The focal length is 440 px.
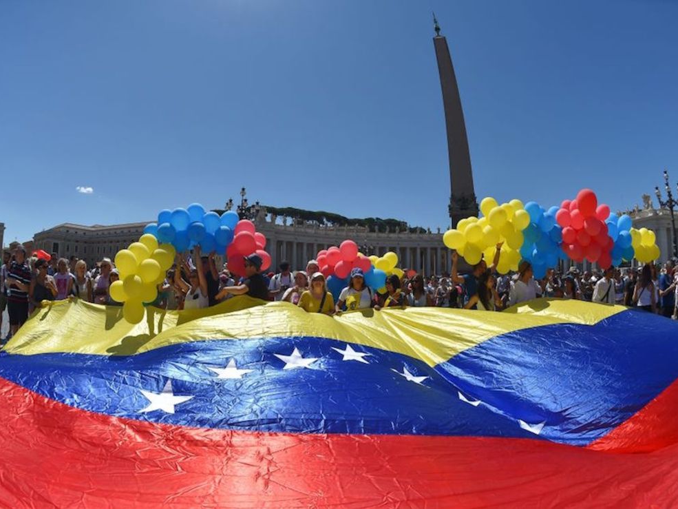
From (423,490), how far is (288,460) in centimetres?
58

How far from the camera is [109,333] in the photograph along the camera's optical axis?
4743mm

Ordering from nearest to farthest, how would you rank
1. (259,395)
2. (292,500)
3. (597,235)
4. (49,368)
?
(292,500) < (259,395) < (49,368) < (597,235)

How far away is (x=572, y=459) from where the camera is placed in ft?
7.34

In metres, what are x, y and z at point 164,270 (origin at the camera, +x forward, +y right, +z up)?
(5.10, -2.05, -0.19)

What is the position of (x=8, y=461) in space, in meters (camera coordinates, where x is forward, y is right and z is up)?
(1.85, -1.43, -0.89)

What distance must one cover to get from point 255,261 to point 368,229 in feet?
242

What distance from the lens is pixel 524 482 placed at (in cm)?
199

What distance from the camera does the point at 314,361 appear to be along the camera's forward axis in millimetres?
3165

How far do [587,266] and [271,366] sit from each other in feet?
231

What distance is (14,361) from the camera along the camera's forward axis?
3.36 m

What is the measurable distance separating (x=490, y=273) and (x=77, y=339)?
521 centimetres

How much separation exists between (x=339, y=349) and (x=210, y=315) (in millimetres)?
1702

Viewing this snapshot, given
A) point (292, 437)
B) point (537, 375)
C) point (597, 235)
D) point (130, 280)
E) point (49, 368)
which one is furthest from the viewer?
point (597, 235)

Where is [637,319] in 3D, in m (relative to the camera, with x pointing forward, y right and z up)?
(5.05, 3.36, -0.74)

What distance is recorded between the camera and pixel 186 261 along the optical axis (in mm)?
5919

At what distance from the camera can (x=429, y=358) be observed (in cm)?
408

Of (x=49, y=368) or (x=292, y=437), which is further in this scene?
(x=49, y=368)

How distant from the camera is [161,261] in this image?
5051 mm

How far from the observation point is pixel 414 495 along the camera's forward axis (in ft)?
5.76

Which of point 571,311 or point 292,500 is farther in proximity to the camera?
point 571,311

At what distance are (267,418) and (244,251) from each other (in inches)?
143
